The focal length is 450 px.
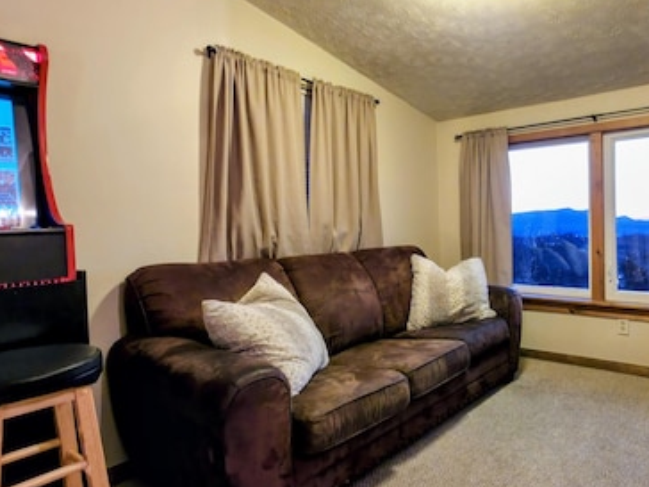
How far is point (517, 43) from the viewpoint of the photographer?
2.67 m

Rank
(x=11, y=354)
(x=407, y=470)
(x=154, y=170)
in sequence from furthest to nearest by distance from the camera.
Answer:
1. (x=154, y=170)
2. (x=407, y=470)
3. (x=11, y=354)

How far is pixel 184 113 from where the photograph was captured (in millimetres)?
2567

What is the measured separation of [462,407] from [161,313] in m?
1.74

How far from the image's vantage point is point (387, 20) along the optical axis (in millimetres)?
2694

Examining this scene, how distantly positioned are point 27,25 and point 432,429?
2639 mm

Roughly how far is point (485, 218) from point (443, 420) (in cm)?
188

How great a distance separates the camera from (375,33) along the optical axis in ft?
9.32

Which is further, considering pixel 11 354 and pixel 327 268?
pixel 327 268

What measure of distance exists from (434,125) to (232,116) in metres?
2.12

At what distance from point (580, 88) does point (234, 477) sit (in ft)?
10.7

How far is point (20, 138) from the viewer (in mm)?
1726

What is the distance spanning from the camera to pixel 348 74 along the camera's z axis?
10.9ft

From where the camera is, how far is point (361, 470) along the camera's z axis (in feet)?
6.53

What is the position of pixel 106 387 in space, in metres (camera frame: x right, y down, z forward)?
(-0.95, 0.66, 2.31)

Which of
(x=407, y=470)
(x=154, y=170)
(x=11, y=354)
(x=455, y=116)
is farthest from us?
(x=455, y=116)

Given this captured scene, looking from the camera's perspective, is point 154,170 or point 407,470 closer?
point 407,470

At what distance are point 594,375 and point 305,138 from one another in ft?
8.75

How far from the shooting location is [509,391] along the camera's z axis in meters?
2.86

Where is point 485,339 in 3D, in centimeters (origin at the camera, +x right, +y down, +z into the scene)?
(102, 60, 266)

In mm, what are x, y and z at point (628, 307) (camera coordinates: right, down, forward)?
(2262, 480, 2976)

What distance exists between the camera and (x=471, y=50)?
9.35ft
